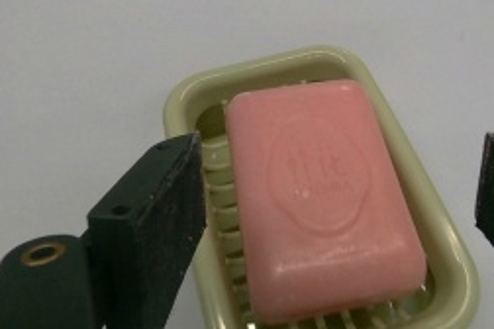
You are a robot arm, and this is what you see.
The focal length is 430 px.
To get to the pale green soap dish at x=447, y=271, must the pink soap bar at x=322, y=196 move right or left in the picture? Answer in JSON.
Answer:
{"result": "right"}
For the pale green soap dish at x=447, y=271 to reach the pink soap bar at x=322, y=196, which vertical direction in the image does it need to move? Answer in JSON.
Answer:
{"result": "up"}
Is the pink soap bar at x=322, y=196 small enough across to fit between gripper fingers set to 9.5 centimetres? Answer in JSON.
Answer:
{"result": true}
